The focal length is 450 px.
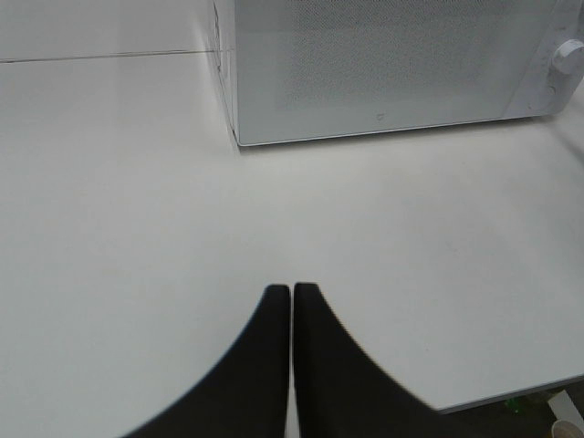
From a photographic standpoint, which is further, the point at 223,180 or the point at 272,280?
the point at 223,180

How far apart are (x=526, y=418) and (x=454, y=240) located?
0.559 ft

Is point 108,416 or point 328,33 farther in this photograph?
point 328,33

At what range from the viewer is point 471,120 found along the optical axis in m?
0.585

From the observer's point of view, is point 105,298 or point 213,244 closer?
point 105,298

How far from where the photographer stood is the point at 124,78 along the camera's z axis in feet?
2.058

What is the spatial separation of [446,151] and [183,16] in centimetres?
48.3

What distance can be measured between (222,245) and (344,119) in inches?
8.37

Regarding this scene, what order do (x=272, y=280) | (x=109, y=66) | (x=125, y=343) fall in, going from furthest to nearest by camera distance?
(x=109, y=66) > (x=272, y=280) > (x=125, y=343)

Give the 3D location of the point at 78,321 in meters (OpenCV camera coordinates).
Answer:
(-0.179, 0.103, 0.383)

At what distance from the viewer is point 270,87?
0.477 metres

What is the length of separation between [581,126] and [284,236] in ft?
1.490

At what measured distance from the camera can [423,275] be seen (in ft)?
1.429

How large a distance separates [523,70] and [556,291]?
0.268m

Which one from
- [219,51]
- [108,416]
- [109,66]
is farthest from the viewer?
[109,66]

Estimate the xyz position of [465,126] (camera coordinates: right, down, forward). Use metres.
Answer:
(0.233, -0.097, 0.601)

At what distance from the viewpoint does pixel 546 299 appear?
426 millimetres

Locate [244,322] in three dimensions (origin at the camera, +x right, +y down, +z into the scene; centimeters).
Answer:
(-4.0, 10.7, 39.1)

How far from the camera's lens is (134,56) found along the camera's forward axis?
0.668m

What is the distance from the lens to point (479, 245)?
466 mm

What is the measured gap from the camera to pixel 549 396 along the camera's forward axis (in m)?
0.406

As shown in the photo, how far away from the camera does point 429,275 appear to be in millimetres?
437

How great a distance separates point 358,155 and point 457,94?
0.457ft
